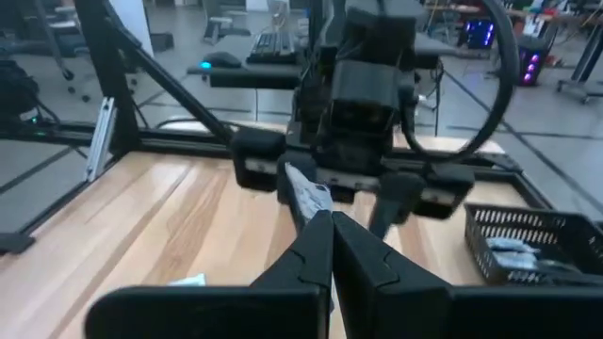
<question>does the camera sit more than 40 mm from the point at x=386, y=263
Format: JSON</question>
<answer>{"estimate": true}</answer>
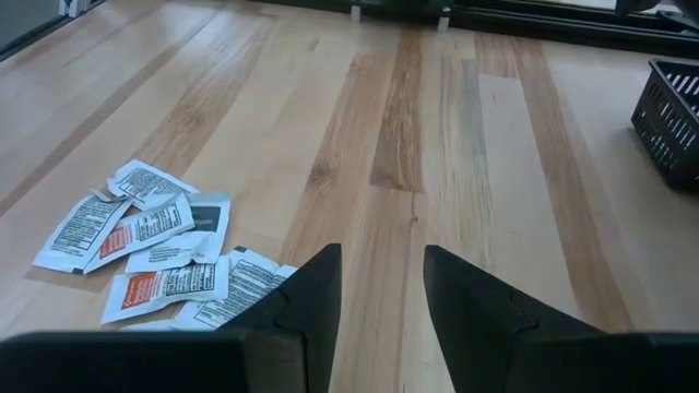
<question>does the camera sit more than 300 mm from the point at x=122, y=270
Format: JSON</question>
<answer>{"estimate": false}</answer>
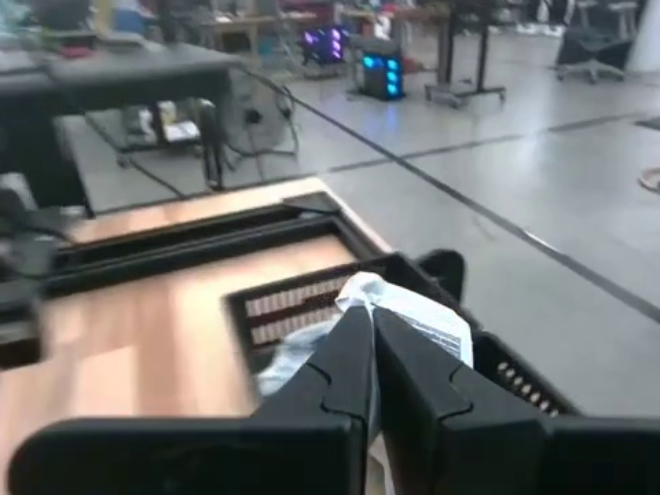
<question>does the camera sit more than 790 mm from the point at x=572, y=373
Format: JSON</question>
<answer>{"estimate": true}</answer>
